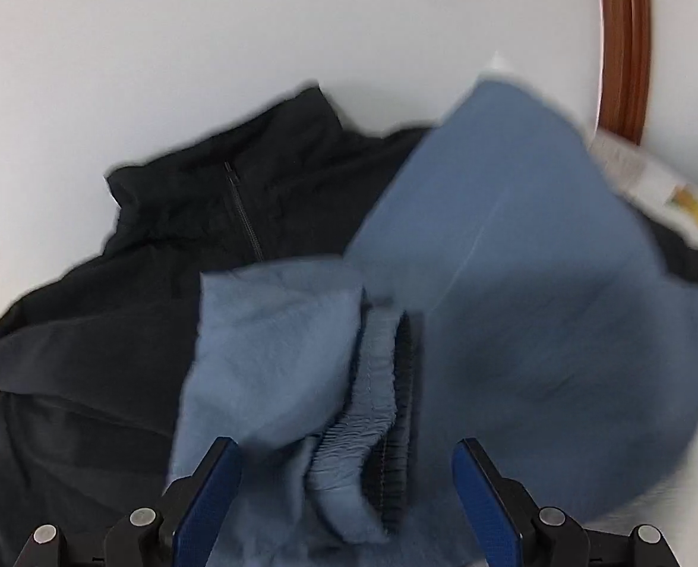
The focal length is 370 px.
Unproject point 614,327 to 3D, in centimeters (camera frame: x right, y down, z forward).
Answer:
(9.9, 1.2, 10.9)

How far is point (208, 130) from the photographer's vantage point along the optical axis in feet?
0.947

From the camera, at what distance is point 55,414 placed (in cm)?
15.2

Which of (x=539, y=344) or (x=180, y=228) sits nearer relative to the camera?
(x=539, y=344)

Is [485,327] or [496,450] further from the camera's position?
[485,327]

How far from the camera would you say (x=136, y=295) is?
237 mm

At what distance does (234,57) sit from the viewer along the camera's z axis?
0.259m

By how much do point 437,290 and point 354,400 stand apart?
0.066 metres

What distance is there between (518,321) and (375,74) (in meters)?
0.288

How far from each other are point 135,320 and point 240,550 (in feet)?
0.517

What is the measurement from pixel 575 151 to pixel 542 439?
123mm

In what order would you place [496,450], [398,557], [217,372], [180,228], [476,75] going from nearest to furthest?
[398,557] < [496,450] < [217,372] < [180,228] < [476,75]

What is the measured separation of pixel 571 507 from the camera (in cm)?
8.7

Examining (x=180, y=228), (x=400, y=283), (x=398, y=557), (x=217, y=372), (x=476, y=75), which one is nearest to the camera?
(x=398, y=557)

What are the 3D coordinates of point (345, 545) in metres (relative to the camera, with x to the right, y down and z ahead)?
(-0.001, 0.083, 0.095)

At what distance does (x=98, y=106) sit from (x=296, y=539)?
0.337m

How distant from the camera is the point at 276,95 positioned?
0.967 ft

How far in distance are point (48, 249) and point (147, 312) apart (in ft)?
0.640

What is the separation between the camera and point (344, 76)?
1.006ft

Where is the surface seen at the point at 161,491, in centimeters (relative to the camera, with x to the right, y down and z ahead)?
(-9.2, 9.6, 13.7)

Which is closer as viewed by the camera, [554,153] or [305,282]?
[554,153]

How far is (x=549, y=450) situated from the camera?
0.340ft

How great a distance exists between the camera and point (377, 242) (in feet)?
0.650
